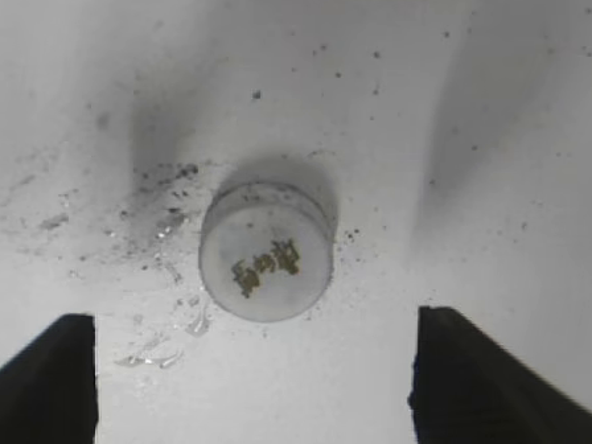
Is the spot at pixel 9,442 less than 200 mm out from the lens? yes
Of the spot at pixel 575,255 and the spot at pixel 287,35, is the latter farther from the camera? no
i need the depth for the cap at 267,254 approximately 137 mm
From where the camera is, is the spot at pixel 313,205 the more distant one compared to the spot at pixel 350,427? no
Length of the straight line joining the spot at pixel 287,35 and the cap at 267,254? approximately 45 mm
What's the distance from my viewpoint to the spot at pixel 266,17? approximately 129 mm
What is the depth value of the spot at pixel 3,274? approximately 149 mm
For the log: distance between the spot at pixel 3,274 and the spot at pixel 313,205? approximately 74 mm
